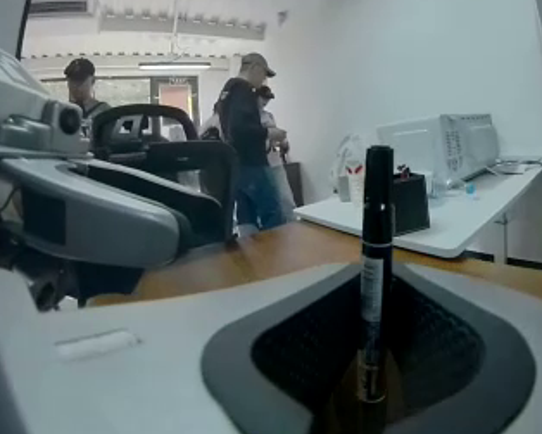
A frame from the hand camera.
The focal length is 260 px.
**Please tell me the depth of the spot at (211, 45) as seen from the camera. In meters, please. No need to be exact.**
About 4.08 m from the camera.

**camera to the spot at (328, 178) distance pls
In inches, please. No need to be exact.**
It's 105 in away.

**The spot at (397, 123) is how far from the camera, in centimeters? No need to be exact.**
Roughly 77 cm.

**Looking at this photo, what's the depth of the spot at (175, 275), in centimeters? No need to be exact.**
59 cm, roughly.

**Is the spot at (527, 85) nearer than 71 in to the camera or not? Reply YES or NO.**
YES.

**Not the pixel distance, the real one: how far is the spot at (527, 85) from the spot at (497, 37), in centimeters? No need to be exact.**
Estimated: 32 cm.

